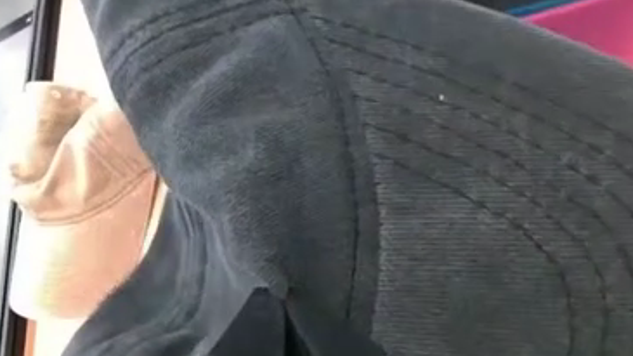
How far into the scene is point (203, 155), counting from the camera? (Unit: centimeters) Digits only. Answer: 12.3
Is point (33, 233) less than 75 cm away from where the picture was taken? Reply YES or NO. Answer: YES
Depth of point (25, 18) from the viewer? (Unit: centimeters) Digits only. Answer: 266.4
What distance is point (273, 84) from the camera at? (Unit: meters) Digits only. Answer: 0.125
